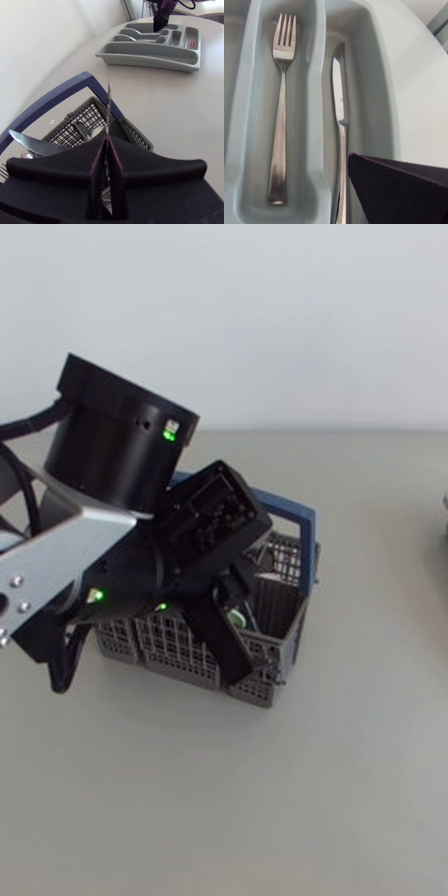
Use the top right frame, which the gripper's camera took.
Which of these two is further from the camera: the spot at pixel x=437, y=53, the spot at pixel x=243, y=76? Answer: spot at pixel x=437, y=53
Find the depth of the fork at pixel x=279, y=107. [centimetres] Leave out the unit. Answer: 19.1
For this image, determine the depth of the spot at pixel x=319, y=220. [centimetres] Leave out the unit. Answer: 13.1
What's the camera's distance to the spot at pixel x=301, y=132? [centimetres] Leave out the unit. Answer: 18.2
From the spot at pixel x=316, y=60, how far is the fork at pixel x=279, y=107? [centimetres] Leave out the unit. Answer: 5.6
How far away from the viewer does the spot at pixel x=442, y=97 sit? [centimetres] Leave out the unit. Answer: 31.0
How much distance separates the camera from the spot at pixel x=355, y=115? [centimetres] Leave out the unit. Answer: 22.1
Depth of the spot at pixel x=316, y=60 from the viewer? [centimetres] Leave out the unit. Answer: 19.3
